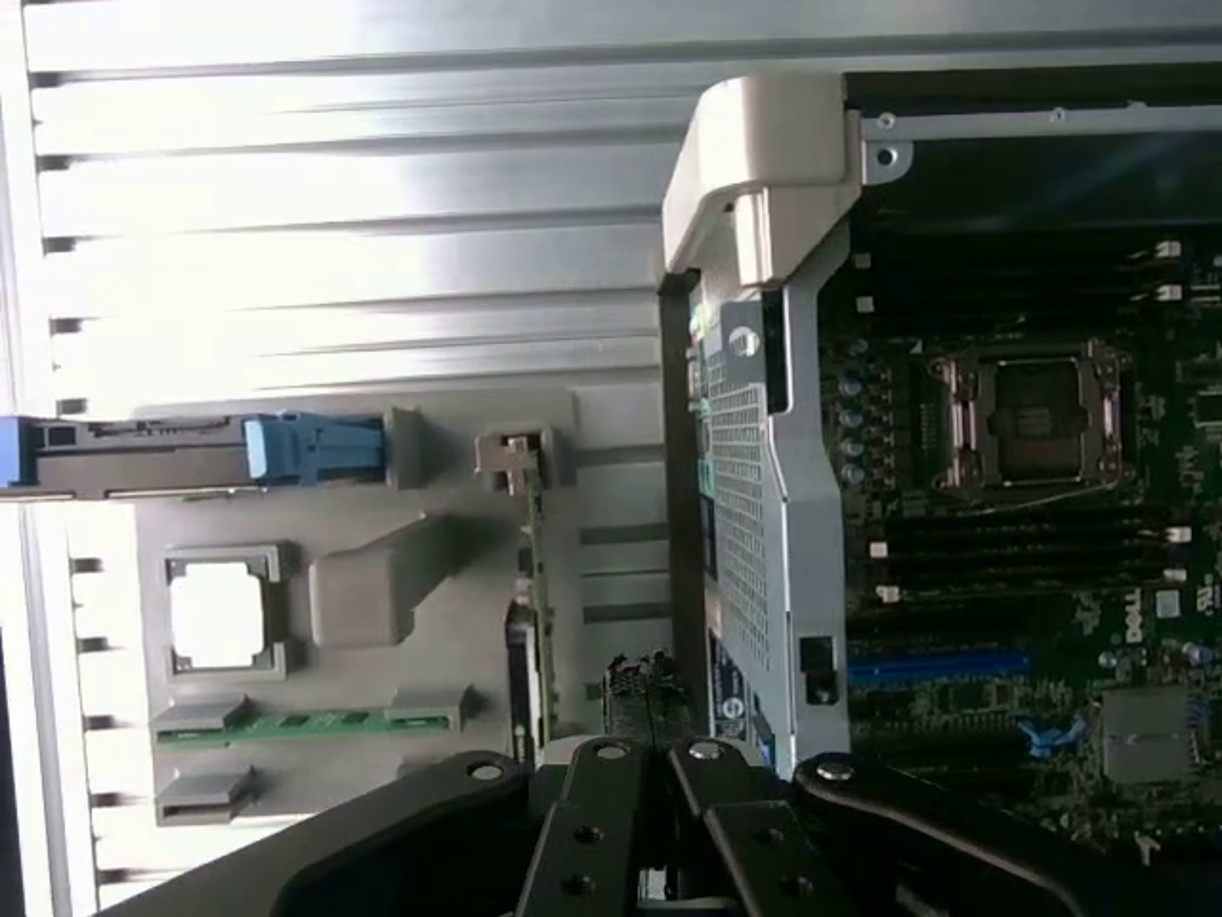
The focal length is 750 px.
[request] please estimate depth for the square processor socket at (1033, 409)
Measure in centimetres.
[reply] 36.2 cm.
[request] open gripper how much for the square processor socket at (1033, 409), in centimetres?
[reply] 8.5 cm.
